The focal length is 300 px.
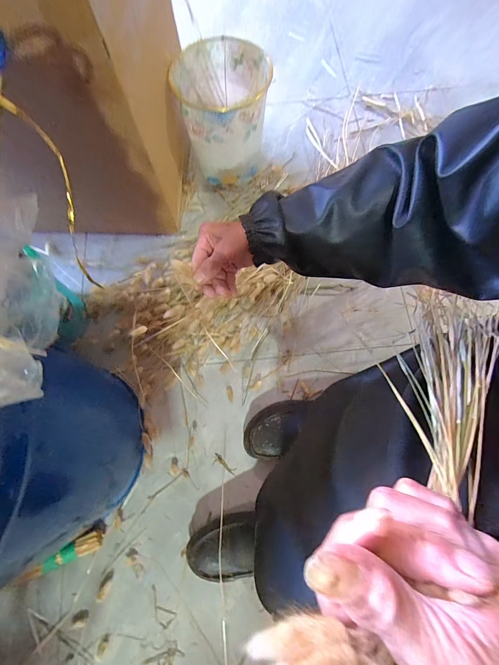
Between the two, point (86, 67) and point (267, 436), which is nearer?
point (86, 67)

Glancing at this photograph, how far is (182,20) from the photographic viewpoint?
69.1 centimetres

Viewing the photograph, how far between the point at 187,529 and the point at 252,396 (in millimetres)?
296

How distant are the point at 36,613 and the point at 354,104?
147.7 centimetres

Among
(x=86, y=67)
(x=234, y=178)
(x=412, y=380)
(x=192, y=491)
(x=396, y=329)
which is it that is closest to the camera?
(x=412, y=380)

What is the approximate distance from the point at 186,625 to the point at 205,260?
0.672m

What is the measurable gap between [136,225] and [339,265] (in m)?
0.591

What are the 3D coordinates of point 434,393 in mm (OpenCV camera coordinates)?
(168, 56, 275)

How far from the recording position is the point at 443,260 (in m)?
0.352

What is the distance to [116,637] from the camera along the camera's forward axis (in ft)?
1.855

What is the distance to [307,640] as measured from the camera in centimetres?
12.4

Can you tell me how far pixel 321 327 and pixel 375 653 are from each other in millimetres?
633

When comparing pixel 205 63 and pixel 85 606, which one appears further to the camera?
pixel 205 63

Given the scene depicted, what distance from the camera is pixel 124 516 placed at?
62.0cm

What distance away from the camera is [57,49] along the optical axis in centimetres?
40.3

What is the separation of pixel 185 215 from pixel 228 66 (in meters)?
0.354

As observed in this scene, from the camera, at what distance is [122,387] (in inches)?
26.55

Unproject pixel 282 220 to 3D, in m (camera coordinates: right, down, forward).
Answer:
(0.043, -0.147, 0.395)

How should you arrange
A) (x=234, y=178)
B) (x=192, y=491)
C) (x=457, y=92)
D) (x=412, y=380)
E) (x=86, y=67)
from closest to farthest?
(x=412, y=380)
(x=86, y=67)
(x=192, y=491)
(x=234, y=178)
(x=457, y=92)

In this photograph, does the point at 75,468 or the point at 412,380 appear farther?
the point at 75,468

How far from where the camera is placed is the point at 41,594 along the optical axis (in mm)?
580

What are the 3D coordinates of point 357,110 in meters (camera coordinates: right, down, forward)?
(0.329, -0.678, 0.924)

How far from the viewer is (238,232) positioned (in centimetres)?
40.6
